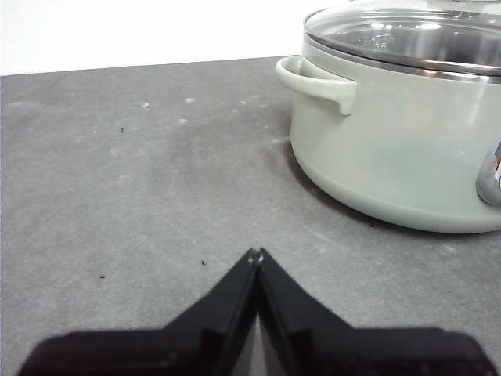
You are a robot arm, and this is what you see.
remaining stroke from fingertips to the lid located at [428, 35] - 30.1 cm
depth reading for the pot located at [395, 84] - 22.8 cm
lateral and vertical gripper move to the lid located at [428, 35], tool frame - right by 18.5 cm and up by 9.1 cm
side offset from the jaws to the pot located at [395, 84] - right by 8.9 cm
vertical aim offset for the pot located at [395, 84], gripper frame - up by 5.4 cm
